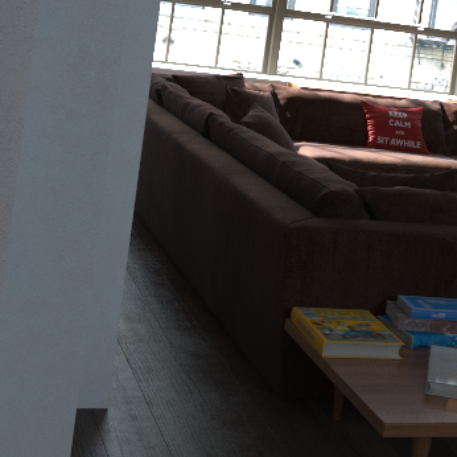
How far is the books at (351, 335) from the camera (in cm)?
343.0
